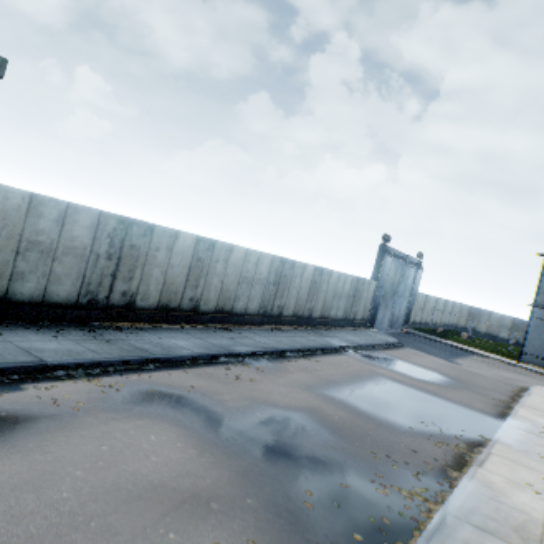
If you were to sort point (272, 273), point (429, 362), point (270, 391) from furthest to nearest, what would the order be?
point (429, 362) > point (272, 273) > point (270, 391)

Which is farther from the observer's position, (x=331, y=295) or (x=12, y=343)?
(x=331, y=295)

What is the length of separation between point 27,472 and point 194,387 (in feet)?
20.5

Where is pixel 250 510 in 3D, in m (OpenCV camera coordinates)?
(-0.36, 3.44, 8.01)

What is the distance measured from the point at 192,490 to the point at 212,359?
8.56 meters

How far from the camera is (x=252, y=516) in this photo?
784 cm

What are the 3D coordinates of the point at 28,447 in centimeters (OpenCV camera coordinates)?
(-363, 259, 772)

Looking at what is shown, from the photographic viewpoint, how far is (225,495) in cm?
822

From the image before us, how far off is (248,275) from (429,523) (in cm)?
1485

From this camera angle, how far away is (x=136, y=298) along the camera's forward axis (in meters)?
17.3

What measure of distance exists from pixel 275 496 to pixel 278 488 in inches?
13.5

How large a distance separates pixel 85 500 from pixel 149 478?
1255mm

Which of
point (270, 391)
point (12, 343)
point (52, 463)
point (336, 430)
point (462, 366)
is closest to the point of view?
point (52, 463)

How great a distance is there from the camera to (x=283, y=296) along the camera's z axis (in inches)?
1051

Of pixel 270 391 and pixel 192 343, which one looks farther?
pixel 192 343

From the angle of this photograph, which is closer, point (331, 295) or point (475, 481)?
point (475, 481)

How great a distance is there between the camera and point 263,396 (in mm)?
14294

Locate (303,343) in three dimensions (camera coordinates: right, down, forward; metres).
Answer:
(1.25, 3.07, 23.95)

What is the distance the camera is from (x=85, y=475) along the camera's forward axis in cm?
746

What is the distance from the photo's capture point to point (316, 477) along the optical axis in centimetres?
1000

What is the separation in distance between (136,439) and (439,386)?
17688 mm

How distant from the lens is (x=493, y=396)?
25.6 metres

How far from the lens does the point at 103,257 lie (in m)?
15.6
